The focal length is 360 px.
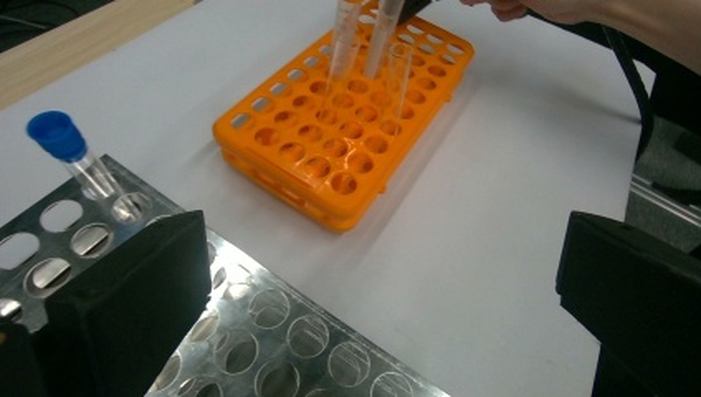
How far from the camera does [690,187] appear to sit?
1.25 m

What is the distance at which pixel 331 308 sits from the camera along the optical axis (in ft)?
0.82

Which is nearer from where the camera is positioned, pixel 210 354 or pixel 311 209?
pixel 210 354

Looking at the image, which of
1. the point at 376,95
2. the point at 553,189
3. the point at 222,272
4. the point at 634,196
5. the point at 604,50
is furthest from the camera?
the point at 634,196

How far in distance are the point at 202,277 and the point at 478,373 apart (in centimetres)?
22.3

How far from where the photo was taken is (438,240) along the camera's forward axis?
291 millimetres

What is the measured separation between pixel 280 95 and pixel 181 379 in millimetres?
216

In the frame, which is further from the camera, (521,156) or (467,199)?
(521,156)

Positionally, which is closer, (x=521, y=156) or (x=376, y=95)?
(x=376, y=95)

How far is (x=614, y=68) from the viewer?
44.7cm

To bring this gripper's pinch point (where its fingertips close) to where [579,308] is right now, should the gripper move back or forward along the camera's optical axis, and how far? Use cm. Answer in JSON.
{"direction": "back", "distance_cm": 3.4}

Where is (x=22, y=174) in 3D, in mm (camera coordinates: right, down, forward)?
(-250, -18, 271)

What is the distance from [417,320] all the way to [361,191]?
10.0cm

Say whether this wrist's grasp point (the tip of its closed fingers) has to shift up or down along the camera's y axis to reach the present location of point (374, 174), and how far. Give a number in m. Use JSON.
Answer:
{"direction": "up", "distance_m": 0.025}

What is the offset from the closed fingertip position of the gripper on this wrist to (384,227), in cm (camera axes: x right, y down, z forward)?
(1.8, 1.6, 17.7)

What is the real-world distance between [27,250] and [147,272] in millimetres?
163

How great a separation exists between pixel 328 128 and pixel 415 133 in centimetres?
7.1

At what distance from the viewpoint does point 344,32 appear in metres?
0.26

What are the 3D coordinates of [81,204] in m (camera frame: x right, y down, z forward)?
(-0.143, 0.003, 0.189)

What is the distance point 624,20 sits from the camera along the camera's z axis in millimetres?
295

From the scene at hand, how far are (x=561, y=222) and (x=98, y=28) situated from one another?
20.49 inches

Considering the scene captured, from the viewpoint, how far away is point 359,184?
24.9 centimetres

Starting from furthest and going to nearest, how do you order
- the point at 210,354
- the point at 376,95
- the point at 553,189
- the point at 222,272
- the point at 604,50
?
the point at 604,50 > the point at 553,189 > the point at 376,95 > the point at 222,272 > the point at 210,354

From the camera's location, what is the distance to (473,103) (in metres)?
0.38

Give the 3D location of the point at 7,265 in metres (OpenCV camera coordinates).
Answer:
(-0.162, 0.032, 0.169)

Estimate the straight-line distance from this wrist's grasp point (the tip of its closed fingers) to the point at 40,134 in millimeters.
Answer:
148

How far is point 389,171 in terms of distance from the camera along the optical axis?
27.2cm
